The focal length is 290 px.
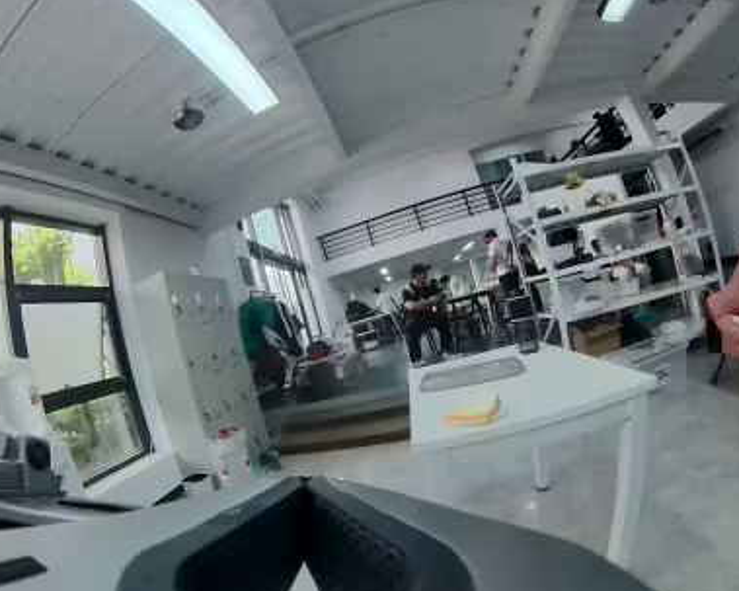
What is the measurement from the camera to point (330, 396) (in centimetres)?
316.2

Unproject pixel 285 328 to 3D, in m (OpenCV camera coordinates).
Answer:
(-1.112, 0.433, 3.813)

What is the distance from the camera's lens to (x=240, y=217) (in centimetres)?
323.5

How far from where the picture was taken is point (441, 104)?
2771 mm

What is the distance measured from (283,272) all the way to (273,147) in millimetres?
2829

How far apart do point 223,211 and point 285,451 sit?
2.78 meters

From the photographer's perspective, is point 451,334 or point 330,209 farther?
point 330,209

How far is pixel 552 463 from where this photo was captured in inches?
55.85

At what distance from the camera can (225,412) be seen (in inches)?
85.03

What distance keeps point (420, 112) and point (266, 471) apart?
143.78 inches

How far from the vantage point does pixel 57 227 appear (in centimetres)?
167.3

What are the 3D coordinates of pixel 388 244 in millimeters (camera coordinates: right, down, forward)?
(367, -937, 5562)

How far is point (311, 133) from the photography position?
8.642ft

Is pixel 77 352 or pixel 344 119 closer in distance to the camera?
pixel 77 352

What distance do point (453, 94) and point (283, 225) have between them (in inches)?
144.20

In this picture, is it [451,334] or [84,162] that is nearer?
[84,162]

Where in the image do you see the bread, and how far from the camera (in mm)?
(472, 410), 644 mm

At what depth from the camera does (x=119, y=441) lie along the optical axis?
5.930ft
